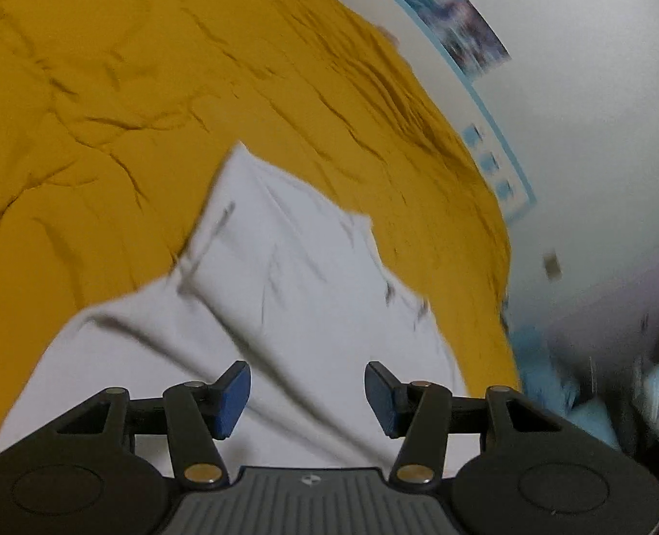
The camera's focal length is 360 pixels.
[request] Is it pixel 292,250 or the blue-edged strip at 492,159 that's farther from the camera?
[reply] the blue-edged strip at 492,159
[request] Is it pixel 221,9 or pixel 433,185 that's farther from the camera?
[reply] pixel 433,185
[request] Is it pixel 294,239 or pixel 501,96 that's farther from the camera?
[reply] pixel 501,96
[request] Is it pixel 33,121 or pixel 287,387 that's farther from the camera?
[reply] pixel 287,387
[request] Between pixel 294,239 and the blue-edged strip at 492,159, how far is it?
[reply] ~1814 mm
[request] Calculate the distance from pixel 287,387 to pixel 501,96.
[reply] ~1971 mm
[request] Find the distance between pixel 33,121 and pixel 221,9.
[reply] ~536 mm
